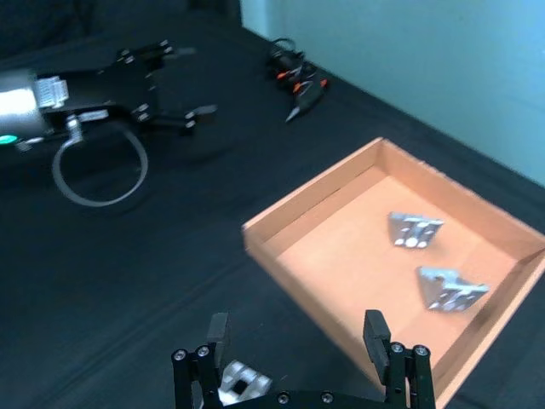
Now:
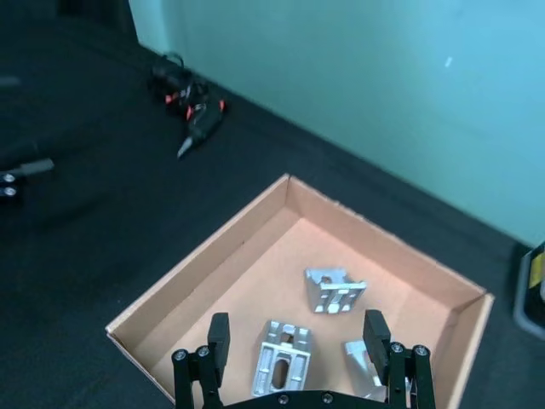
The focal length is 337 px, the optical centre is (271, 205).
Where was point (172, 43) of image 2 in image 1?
[271, 28]
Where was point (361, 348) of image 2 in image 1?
[432, 272]
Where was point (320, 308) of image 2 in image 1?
[400, 240]
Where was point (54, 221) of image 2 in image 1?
[196, 159]
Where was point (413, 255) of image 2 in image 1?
[486, 208]
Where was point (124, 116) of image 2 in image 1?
[243, 88]
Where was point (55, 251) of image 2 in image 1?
[198, 180]
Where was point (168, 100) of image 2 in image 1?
[279, 76]
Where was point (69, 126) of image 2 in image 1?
[202, 94]
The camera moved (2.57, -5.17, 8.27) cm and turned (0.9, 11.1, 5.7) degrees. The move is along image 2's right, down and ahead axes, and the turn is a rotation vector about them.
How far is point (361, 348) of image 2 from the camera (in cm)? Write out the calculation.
In image 1: (432, 272)
Lens distortion: small
With the camera's turn undone = (432, 272) rotated by (-0.9, -11.1, -5.7) degrees = (364, 260)
Parallax in y = 260 − 348 = -88 px
Pixels from centre = 260 − 205 = 55 px
Depth = (focal length × move down − pixels from centre × move ahead) ÷ parallax = (337 × (-5.17) − 55 × 8.27) ÷ (-88) = (-1742.29 − 454.85) ÷ (-88) = -2197.14 ÷ (-88) = 25.0 cm
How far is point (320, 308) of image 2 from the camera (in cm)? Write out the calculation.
In image 1: (400, 240)
Lens distortion: small
With the camera's turn undone = (400, 240) rotated by (-0.9, -11.1, -5.7) degrees = (333, 234)
Parallax in y = 234 − 308 = -74 px
Pixels from centre = 234 − 205 = 29 px
Depth = (focal length × move down − pixels from centre × move ahead) ÷ parallax = (337 × (-5.17) − 29 × 8.27) ÷ (-74) = (-1742.29 − 239.83) ÷ (-74) = -1982.12 ÷ (-74) = 26.8 cm
